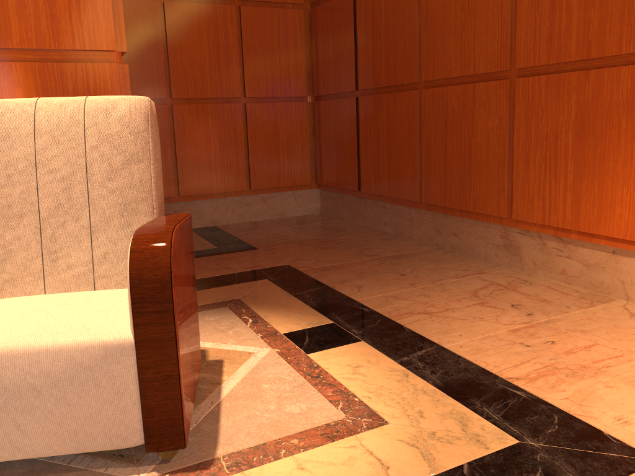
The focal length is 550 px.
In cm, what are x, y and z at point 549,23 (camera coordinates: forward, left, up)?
(266, -112, 93)

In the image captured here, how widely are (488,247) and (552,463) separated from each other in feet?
6.60

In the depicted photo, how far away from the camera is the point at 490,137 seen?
10.1 ft

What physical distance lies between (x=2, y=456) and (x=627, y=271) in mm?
2485

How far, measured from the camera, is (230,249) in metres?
3.86

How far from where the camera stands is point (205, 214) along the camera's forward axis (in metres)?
4.75

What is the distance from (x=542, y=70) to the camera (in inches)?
108

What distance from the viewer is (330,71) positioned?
466 cm

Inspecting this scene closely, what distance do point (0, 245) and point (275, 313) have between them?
1201 mm

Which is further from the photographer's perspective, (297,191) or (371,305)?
(297,191)

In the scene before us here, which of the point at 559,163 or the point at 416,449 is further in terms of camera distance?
the point at 559,163

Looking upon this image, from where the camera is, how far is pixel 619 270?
253 centimetres

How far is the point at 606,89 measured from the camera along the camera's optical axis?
2.43m

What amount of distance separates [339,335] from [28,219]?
121 cm

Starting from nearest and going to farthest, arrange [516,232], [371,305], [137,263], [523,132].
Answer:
[137,263]
[371,305]
[523,132]
[516,232]

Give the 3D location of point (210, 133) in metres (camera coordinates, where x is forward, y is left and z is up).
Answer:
(4.63, 0.90, 0.69)

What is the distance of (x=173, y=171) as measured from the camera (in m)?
4.56

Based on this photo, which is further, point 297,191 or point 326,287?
point 297,191

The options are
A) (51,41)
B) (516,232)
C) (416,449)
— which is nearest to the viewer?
(416,449)

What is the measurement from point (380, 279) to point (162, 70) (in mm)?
2590

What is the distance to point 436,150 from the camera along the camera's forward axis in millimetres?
3525

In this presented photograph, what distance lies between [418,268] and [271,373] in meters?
1.49

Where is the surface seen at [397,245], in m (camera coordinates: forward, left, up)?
(3.77, -0.55, -0.20)
